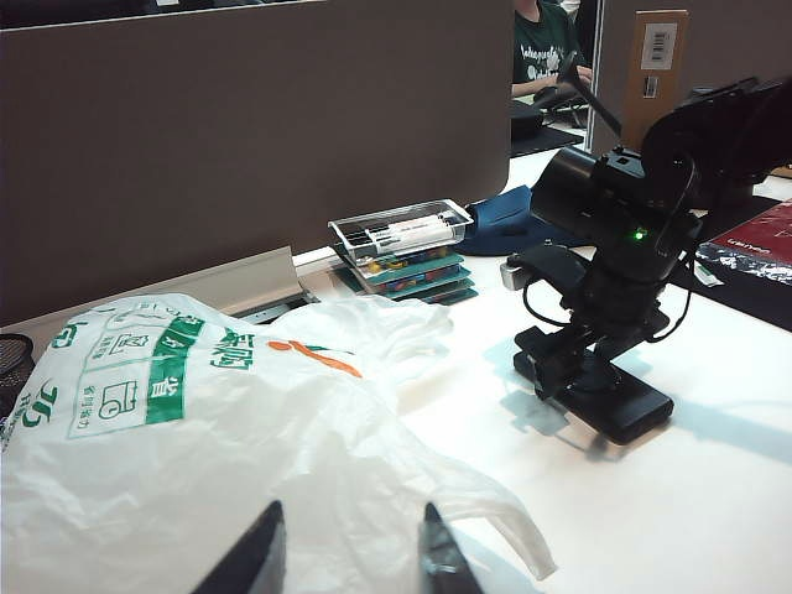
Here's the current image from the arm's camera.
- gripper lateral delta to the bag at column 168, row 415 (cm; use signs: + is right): -13
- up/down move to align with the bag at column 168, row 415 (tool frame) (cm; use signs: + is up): -14
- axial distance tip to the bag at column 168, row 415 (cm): 19
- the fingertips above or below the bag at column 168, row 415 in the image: below
